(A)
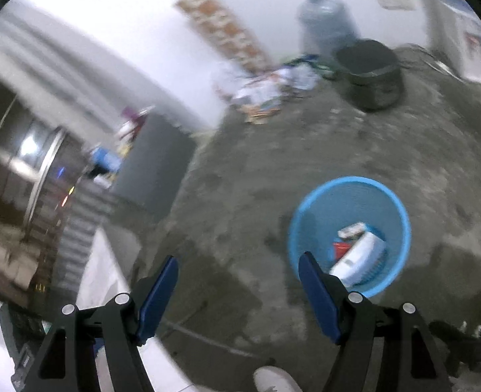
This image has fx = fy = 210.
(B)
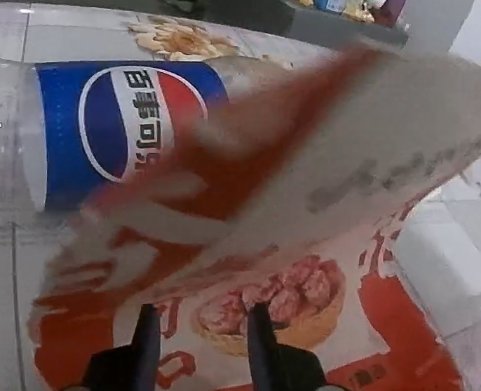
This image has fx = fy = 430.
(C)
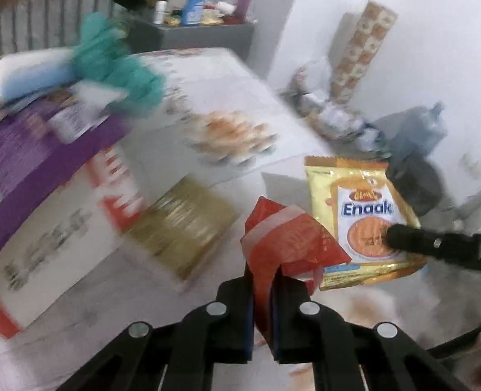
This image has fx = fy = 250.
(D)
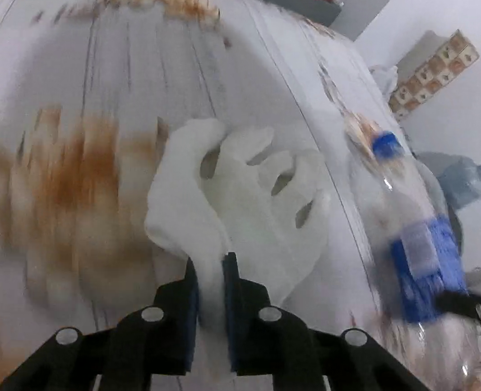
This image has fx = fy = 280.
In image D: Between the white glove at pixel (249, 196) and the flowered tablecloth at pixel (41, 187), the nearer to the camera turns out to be the flowered tablecloth.
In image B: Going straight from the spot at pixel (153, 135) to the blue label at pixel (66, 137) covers 3.5 centimetres.
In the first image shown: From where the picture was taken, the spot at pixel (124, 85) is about 104.3 centimetres away.
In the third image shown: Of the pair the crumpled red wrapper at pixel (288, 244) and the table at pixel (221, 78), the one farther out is the table.
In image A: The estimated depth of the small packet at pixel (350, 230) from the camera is 48.1 centimetres.
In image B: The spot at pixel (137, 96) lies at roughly 17.3 centimetres from the camera.
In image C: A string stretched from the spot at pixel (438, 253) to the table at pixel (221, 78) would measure 37.6 centimetres.
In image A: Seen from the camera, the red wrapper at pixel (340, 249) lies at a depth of 48.7 centimetres.
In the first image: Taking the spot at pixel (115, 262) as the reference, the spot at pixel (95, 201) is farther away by 161.9 centimetres.
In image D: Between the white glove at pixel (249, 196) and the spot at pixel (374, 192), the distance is 15.7 centimetres.
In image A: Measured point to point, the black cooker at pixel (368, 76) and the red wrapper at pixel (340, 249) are 54.7 centimetres apart.
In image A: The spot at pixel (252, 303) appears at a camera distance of 63.3 centimetres.
